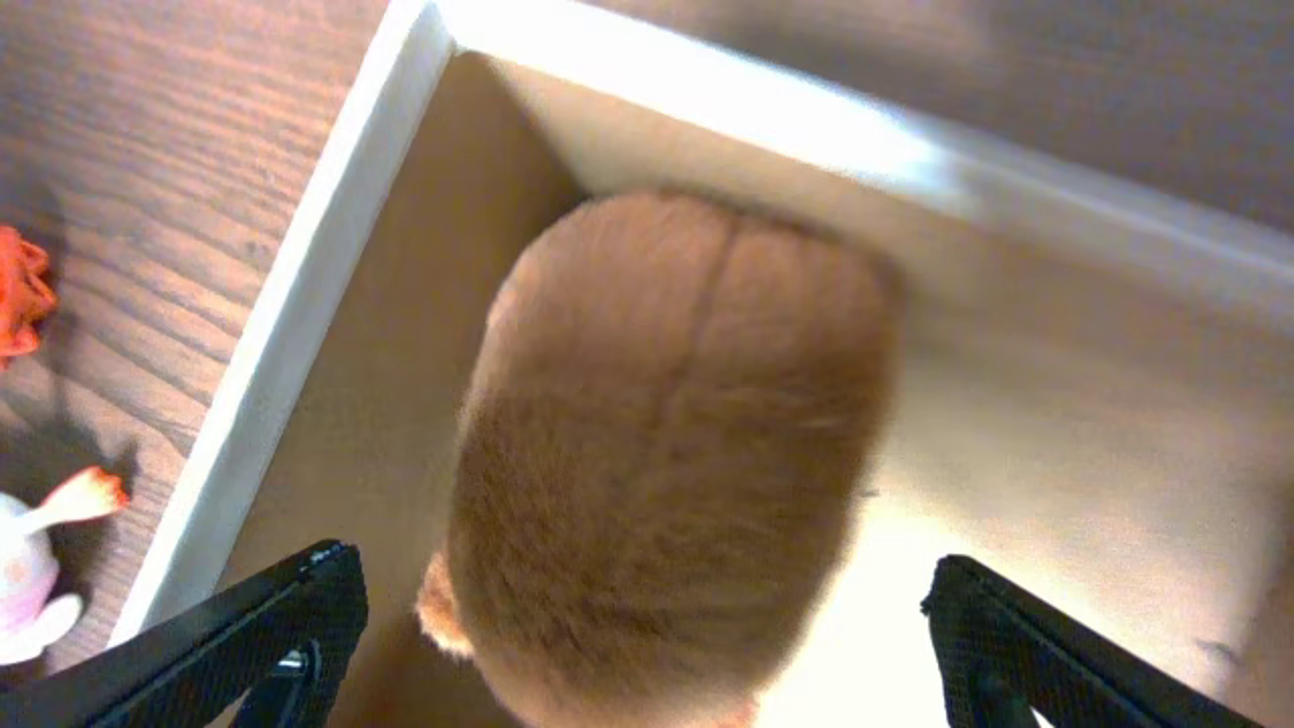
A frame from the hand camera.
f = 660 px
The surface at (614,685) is 7.2 cm above the table.
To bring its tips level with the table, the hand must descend 8.3 cm.
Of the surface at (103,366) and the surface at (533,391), the surface at (103,366) is lower.
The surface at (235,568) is 8.9 cm above the table.
